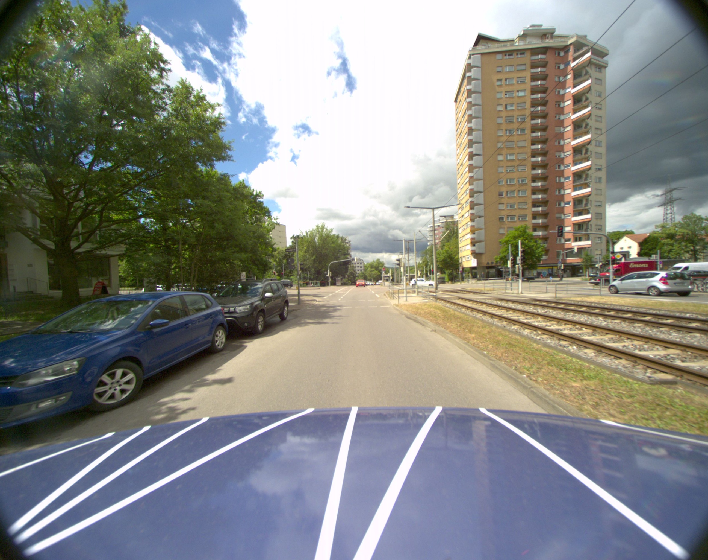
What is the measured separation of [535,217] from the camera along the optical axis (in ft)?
193

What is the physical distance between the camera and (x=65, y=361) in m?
2.91

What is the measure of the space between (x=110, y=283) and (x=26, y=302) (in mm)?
6757

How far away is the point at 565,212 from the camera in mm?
56286

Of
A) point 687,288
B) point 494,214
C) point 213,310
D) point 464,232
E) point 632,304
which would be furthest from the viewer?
point 464,232

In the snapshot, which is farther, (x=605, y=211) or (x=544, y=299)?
(x=605, y=211)

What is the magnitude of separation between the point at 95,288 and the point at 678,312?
34.8 metres

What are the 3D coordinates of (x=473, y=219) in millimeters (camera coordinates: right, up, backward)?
(28671, 15234, -60417)

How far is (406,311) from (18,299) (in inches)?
889

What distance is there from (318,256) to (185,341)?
59161mm

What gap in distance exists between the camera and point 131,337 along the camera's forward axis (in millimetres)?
3575

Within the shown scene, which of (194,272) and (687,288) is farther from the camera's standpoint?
(687,288)

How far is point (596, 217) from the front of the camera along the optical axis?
5740 cm

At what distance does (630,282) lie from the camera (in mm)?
16596

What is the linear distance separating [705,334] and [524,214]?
59.3 m

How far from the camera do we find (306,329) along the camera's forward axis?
8660 mm

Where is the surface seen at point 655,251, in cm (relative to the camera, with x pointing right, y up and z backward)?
(6366, 654, -5268)

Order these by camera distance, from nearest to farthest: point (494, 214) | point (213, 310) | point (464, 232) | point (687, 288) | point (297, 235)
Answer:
point (213, 310) → point (687, 288) → point (494, 214) → point (464, 232) → point (297, 235)

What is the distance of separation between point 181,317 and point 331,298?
1712 centimetres

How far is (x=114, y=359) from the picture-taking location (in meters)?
3.24

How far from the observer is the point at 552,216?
56.0m

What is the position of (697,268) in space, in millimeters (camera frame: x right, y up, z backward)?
(54672, 2241, -39746)

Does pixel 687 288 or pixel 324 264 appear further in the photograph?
pixel 324 264
